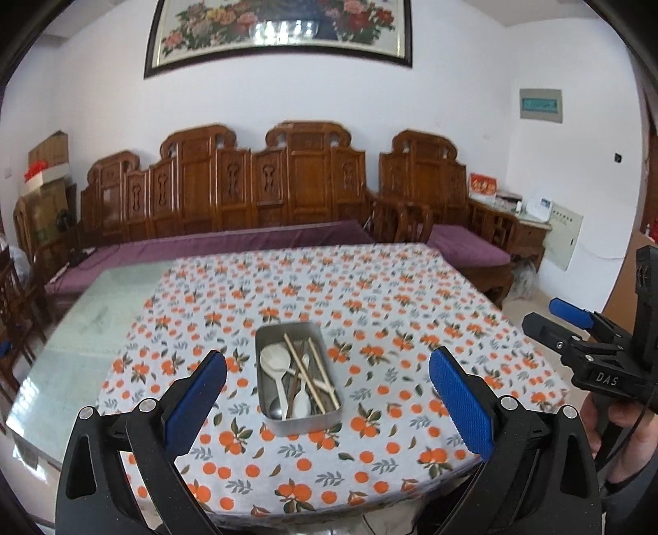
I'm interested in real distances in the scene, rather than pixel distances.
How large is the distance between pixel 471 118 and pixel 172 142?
2.16 meters

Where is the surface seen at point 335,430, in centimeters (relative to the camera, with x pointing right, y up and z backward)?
(1.1, -23.2, -34.2)

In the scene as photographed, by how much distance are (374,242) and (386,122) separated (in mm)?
867

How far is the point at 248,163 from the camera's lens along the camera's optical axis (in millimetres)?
1363

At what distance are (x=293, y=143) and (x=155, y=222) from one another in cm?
102.3

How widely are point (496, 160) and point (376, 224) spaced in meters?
1.40

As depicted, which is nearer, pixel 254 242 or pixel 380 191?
pixel 254 242

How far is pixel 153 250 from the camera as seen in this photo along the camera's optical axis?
46.55 inches

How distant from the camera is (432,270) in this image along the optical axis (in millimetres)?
810

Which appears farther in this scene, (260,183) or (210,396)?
(260,183)

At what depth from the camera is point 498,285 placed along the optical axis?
4.134ft

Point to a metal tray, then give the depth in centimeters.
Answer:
[297,425], 31.6 centimeters

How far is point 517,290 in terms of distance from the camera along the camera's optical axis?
155.1cm

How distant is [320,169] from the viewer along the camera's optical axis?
4.760ft

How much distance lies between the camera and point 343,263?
832 millimetres

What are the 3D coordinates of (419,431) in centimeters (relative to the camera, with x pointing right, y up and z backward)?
(14.4, -24.1, -33.2)

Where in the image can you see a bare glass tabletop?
[82, 329]

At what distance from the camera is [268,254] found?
882 mm

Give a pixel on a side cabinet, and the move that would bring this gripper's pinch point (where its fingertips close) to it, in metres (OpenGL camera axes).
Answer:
[526,230], offset (1.357, 0.373, -1.189)

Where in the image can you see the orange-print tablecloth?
[370,312]

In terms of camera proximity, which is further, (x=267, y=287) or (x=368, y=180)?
(x=368, y=180)
